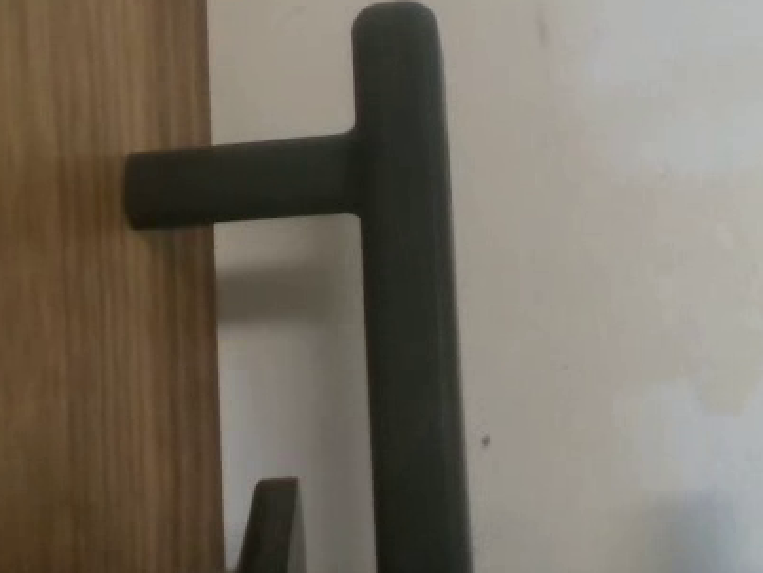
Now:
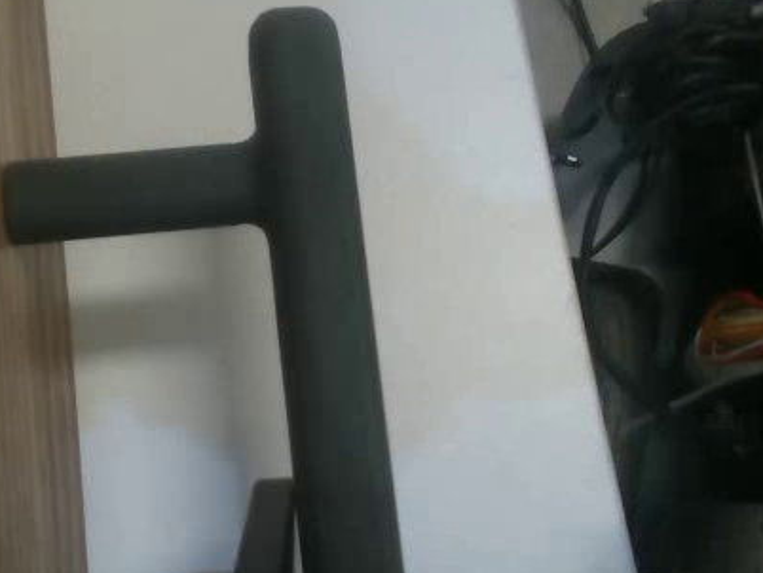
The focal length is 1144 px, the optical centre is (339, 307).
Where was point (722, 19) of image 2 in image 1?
out of view
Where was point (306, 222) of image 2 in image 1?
moved
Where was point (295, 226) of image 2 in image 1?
moved
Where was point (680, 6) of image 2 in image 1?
out of view
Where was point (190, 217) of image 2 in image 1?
moved
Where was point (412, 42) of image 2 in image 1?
out of view
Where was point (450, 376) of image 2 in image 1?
out of view
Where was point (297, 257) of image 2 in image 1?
moved
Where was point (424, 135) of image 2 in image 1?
out of view
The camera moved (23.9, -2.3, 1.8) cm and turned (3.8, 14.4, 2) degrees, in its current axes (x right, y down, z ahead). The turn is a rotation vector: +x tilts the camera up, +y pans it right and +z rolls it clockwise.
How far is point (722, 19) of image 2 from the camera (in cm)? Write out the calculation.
In image 1: out of view, so can't triangulate
Depth by eye ≈ 71.6 cm
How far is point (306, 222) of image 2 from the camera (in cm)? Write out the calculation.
In image 1: it moved, so can't triangulate
Depth by eye ≈ 16.3 cm
